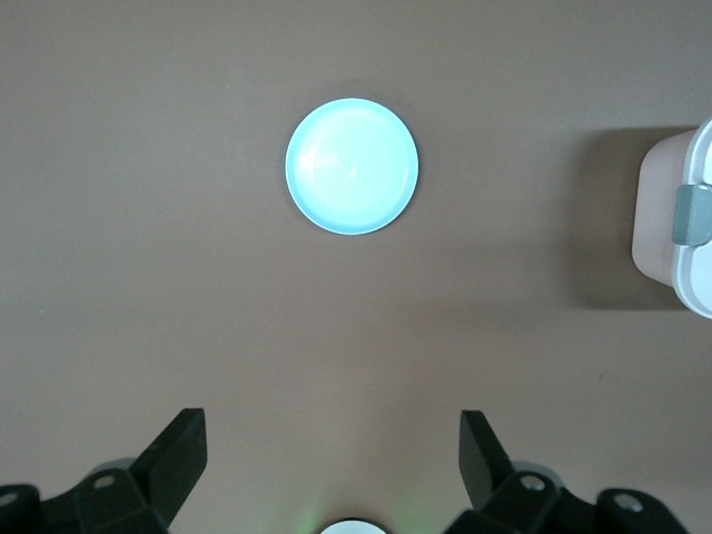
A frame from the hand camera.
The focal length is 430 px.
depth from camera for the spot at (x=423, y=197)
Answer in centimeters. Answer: 62.0 centimeters
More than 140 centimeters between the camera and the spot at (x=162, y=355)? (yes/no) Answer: no
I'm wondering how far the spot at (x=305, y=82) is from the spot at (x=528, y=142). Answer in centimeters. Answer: 32.3 centimeters
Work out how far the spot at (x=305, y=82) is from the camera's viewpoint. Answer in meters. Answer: 0.599 meters
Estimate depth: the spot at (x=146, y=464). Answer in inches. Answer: 4.6 inches
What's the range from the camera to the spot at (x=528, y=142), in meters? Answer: 0.598 meters
